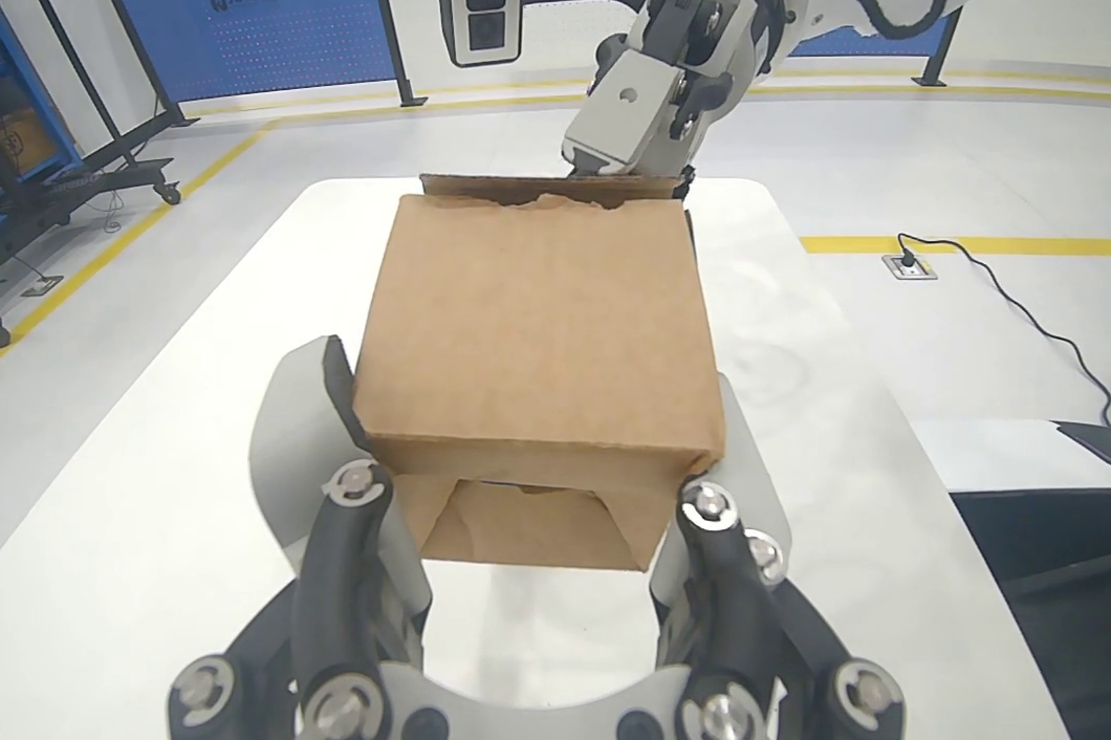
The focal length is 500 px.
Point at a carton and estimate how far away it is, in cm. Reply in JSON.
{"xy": [535, 325], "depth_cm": 11.5}
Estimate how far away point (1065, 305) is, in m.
1.285
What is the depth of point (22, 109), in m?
2.106
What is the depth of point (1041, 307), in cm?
128.9
